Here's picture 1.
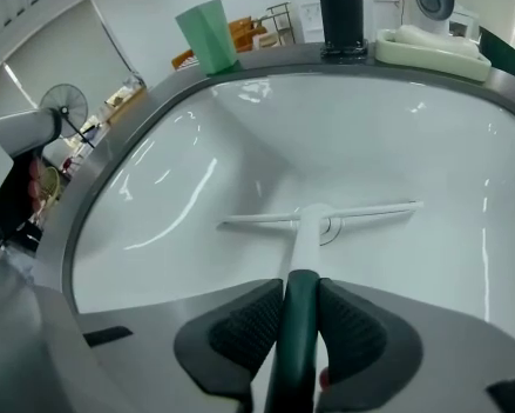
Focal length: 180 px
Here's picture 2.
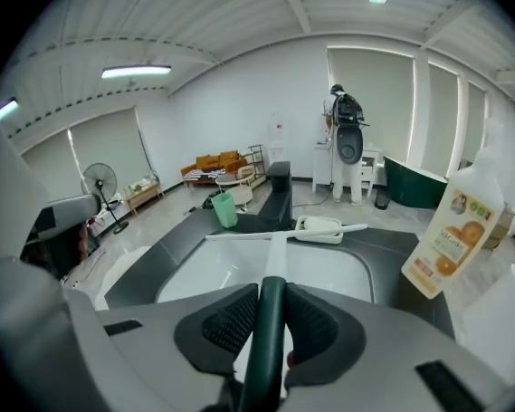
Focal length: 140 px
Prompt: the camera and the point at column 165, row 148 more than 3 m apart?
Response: Yes

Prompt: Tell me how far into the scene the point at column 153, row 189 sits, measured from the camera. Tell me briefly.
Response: Its depth is about 3.54 m.

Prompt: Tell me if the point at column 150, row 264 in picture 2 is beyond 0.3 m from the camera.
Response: Yes

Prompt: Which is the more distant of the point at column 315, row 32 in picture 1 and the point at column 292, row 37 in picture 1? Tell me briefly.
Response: Farther: the point at column 292, row 37 in picture 1

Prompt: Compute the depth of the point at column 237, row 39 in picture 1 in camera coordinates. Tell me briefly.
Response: I'd say 1.95 m.

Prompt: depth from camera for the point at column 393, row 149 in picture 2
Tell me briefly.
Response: It's about 1.89 m away.

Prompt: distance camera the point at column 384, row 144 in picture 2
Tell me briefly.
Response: That's 1.96 m.

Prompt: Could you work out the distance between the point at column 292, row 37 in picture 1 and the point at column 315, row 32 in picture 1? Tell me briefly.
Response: 0.69 m

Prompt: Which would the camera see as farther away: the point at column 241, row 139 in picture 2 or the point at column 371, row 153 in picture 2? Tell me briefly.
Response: The farther one is the point at column 241, row 139 in picture 2.

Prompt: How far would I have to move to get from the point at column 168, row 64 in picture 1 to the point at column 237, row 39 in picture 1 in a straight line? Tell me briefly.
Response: Roughly 2.56 m in a straight line.

